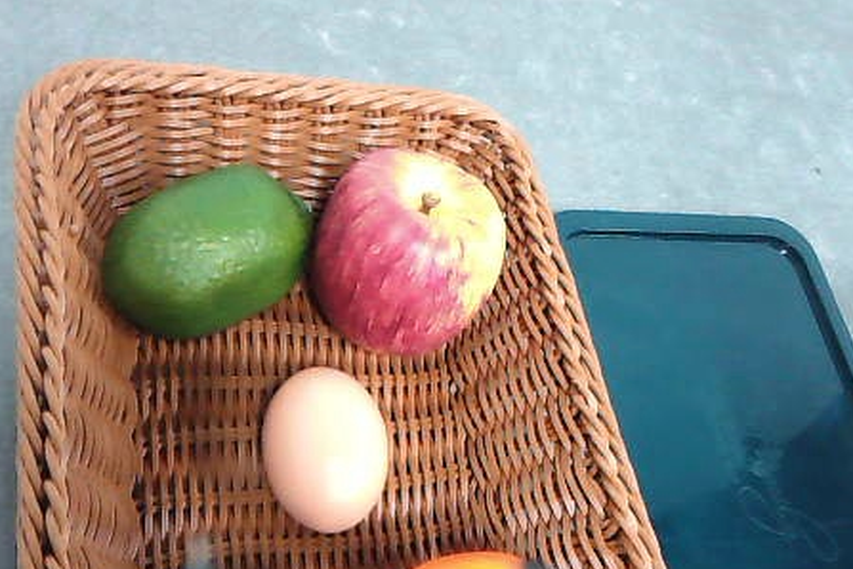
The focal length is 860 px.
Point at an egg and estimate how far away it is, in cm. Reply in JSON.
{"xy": [325, 432], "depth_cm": 29.1}
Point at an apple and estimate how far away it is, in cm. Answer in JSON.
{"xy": [411, 235], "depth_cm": 29.9}
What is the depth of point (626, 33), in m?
0.526
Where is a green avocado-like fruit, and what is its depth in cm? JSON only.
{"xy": [210, 251], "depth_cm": 29.4}
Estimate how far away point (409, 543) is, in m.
0.324
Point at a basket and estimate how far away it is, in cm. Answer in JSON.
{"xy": [140, 426], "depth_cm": 31.3}
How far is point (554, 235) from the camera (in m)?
0.342
